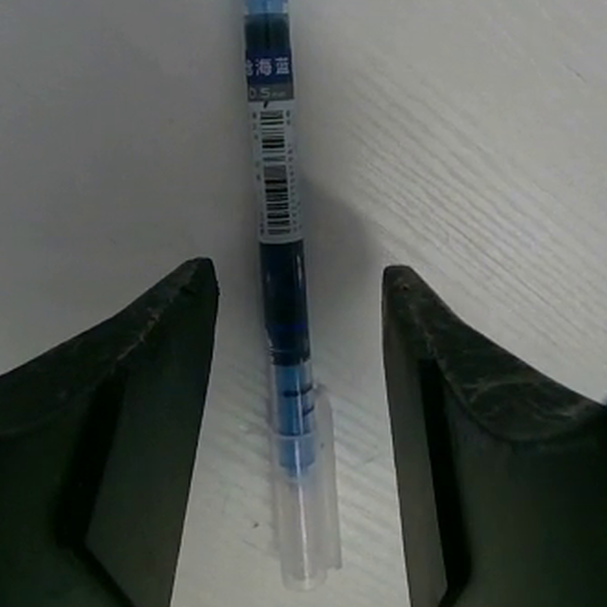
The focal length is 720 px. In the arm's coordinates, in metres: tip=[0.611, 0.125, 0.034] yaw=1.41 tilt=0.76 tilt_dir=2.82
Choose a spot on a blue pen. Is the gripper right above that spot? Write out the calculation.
Blue pen: at (277, 211)
Going straight down, the gripper lands at: (293, 276)
Offset right in the picture ≈ -0.003 m
Offset up in the picture ≈ 0.014 m
Picture right, in the arm's axes = (cos(yaw), sin(yaw)) = (cos(1.41), sin(1.41)) = (0.160, 0.987)
Picture up, in the arm's axes = (-sin(yaw), cos(yaw)) = (-0.987, 0.160)
Move = offset right × picture right + offset up × picture up = -0.003 × (0.160, 0.987) + 0.014 × (-0.987, 0.160) = (-0.014, -0.001) m
Goal = tip + move = (0.611, 0.125) + (-0.014, -0.001) = (0.597, 0.124) m
Distance to move = √((-0.014)² + (-0.001)²) = 0.014 m
Lined up (within 0.02 m)? 0.014 < 0.02, so yes
